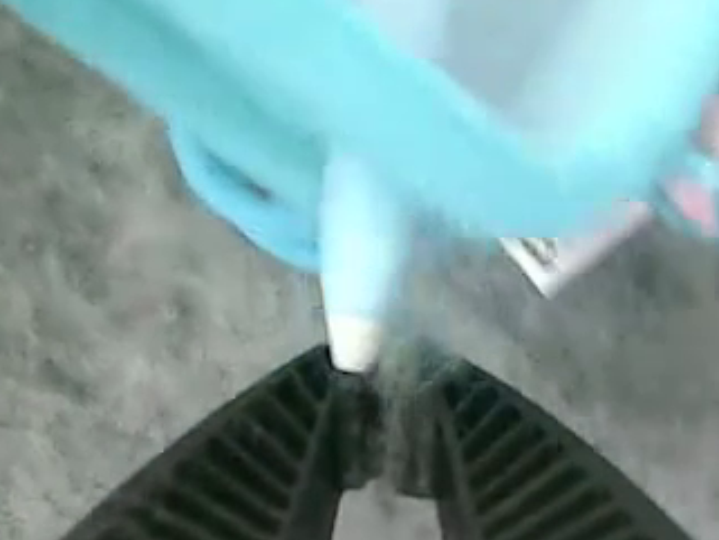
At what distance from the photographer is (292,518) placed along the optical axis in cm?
10.2

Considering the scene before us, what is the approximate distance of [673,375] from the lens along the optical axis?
18.9 centimetres

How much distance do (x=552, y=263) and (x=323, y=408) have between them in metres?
0.08

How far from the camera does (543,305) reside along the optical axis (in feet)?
0.61

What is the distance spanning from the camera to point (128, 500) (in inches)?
3.96

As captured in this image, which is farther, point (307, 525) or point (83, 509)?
point (83, 509)

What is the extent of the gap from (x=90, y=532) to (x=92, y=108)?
10.2cm

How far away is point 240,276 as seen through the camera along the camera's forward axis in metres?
0.19

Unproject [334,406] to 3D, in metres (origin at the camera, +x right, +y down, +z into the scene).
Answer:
(-0.003, 0.016, 0.120)

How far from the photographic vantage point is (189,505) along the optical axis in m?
0.10

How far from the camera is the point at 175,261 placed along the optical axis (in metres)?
0.19

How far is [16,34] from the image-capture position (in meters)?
0.18

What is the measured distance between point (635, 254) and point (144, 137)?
0.297ft

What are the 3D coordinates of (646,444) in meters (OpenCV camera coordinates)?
(0.055, 0.034, 0.194)

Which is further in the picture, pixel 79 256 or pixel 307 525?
pixel 79 256

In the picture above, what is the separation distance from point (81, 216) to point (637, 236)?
0.329 feet

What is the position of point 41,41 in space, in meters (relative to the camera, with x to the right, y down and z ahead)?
(-0.054, -0.039, 0.178)

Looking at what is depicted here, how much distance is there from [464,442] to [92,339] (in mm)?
97

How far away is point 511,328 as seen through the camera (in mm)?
188

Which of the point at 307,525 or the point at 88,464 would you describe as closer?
the point at 307,525

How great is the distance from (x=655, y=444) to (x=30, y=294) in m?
0.12
